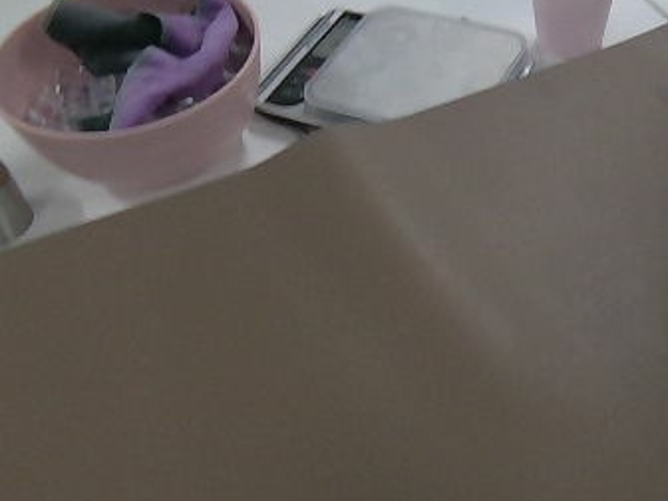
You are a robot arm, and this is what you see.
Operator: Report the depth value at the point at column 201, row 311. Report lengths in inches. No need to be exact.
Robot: About 20 in from the camera.
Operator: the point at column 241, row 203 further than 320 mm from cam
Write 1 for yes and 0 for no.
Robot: 1
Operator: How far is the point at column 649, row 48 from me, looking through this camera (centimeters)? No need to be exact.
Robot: About 60 cm.
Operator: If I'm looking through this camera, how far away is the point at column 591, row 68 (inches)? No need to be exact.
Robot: The camera is 24 in from the point at column 591, row 68.
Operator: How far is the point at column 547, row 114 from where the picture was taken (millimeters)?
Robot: 576 mm.
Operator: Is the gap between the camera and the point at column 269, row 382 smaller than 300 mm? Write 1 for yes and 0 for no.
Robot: 0
